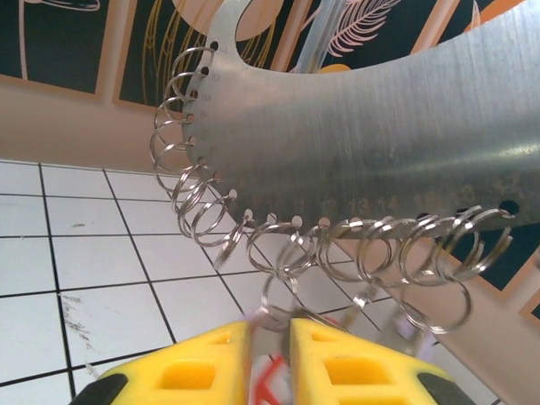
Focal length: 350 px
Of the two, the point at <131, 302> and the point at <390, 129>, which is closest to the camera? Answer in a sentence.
Between the point at <390, 129> and the point at <131, 302>, the nearer to the camera turns out to be the point at <390, 129>.

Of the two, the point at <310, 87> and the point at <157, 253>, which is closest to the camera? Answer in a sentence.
Between the point at <157, 253> and the point at <310, 87>, the nearer to the camera turns out to be the point at <310, 87>.

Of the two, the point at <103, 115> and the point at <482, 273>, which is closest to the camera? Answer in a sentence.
Between the point at <482, 273> and the point at <103, 115>, the nearer to the camera turns out to be the point at <482, 273>.

